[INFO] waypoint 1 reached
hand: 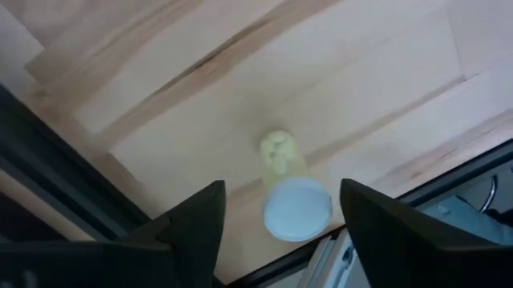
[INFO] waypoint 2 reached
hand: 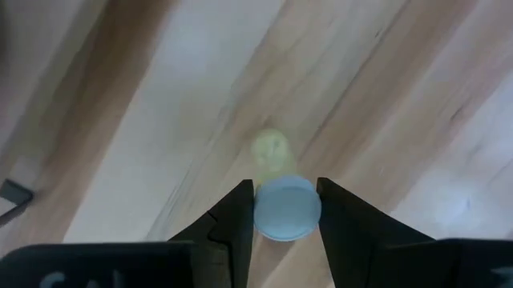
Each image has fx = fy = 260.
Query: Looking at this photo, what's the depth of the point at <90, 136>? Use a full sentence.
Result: The distance from the camera to the point at <90, 136> is 14.7 centimetres.
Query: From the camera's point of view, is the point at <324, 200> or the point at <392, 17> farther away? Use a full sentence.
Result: Comparing how far the point at <392, 17> and the point at <324, 200> are from the camera, the farther is the point at <392, 17>.
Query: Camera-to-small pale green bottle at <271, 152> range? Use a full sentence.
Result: The z-distance from the camera to the small pale green bottle at <271, 152> is 15.6 centimetres.
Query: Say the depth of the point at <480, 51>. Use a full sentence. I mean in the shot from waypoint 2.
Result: As far as I can tell, the point at <480, 51> is 14.6 centimetres from the camera.
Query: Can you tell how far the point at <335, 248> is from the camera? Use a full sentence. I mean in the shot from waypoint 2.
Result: The range from the camera to the point at <335, 248> is 8.3 centimetres.
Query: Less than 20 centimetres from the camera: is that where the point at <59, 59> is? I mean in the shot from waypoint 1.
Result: yes
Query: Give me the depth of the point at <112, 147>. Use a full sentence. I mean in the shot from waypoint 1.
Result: The distance from the camera to the point at <112, 147> is 14.9 centimetres.
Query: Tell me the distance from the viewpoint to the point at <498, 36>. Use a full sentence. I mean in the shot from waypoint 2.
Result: The distance from the camera to the point at <498, 36> comes out to 14.4 centimetres.
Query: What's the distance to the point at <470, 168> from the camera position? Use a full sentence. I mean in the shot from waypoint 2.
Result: The distance between the lens and the point at <470, 168> is 16.7 centimetres.
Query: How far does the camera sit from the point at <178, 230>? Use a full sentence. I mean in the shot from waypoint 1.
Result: The camera sees the point at <178, 230> at a depth of 6.4 centimetres.
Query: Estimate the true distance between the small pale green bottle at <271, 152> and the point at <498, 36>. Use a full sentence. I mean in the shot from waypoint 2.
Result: The distance separating the small pale green bottle at <271, 152> and the point at <498, 36> is roughly 14.2 centimetres.
